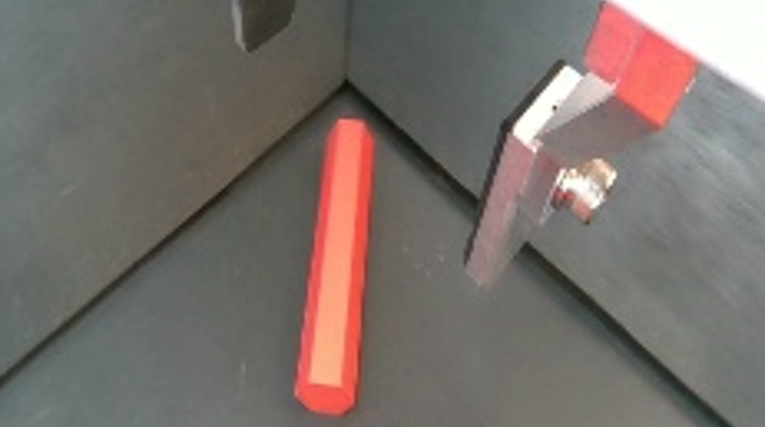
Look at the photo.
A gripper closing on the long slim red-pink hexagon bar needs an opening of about 3.3 cm.
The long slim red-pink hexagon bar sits 30.6 cm from the camera.
